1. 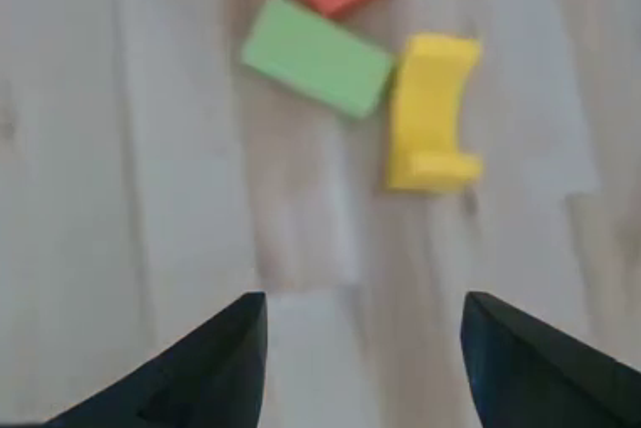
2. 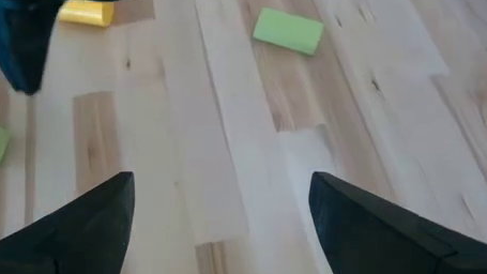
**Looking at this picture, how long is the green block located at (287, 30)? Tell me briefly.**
6.4cm end to end.

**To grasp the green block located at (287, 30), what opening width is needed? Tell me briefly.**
Just about 3.4cm.

